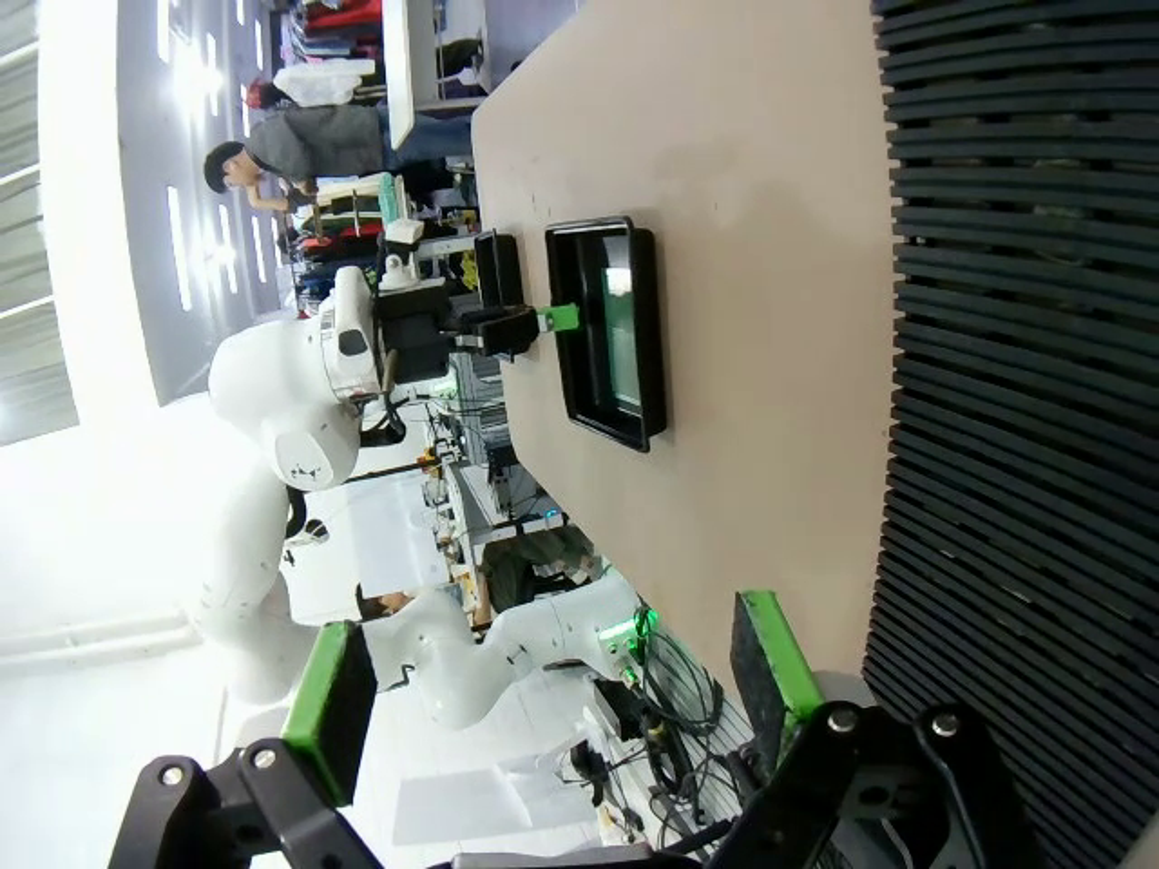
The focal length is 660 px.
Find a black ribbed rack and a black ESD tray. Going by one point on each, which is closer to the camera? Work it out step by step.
Black ribbed rack: pixel (1016, 598), depth ≈ 21.3 cm
Black ESD tray: pixel (602, 261), depth ≈ 58.1 cm
Comparison: 21.3 < 58.1
Closer: black ribbed rack
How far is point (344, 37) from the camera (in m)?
4.244
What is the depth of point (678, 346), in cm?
49.2
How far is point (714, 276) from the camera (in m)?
0.422
